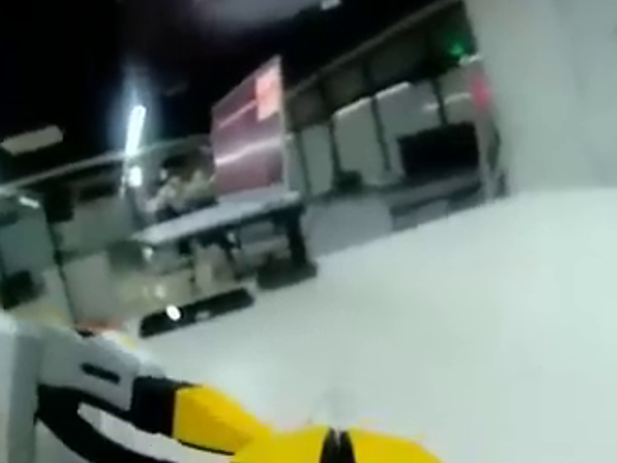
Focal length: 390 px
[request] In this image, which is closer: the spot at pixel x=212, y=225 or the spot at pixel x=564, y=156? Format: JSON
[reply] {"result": "spot at pixel x=212, y=225"}
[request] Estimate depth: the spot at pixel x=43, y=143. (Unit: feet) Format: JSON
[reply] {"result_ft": 12.6}
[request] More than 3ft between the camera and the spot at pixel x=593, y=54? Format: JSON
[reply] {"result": true}
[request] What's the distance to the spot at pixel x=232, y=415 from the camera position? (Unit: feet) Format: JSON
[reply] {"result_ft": 0.4}
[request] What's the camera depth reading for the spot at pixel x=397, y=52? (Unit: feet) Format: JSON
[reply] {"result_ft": 12.6}
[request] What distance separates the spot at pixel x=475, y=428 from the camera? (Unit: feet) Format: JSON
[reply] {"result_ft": 0.6}
